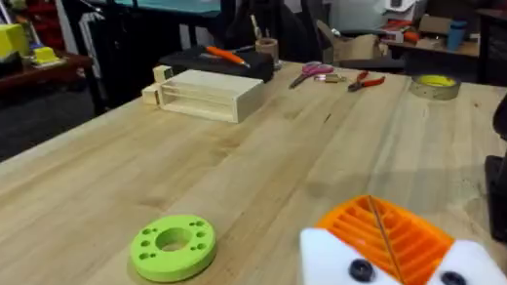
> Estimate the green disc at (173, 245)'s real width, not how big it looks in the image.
Roughly 8.6 cm.
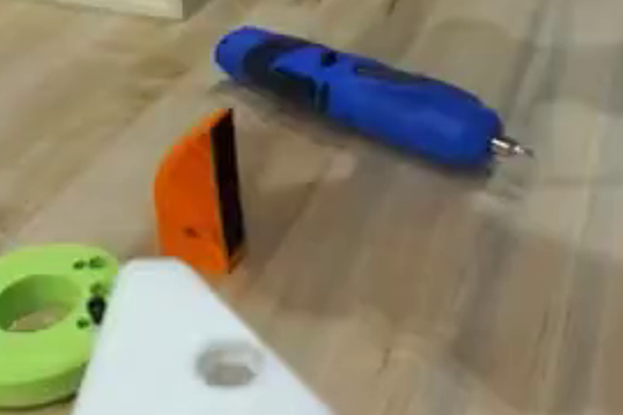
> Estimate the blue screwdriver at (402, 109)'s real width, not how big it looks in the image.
Roughly 4.1 cm.
